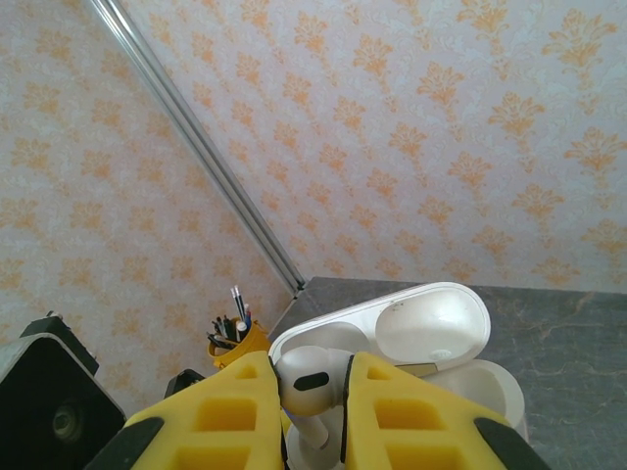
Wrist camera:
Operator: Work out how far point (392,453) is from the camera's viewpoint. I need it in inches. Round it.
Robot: 2 in
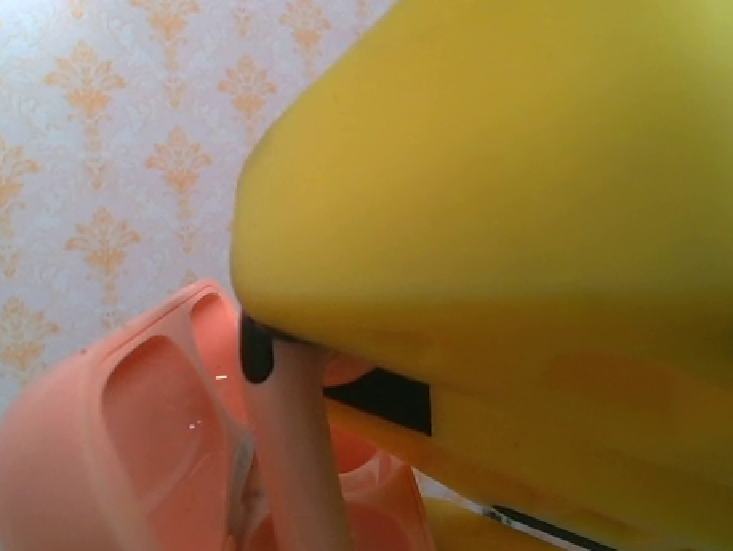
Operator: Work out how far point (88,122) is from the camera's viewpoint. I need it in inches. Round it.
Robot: 18 in
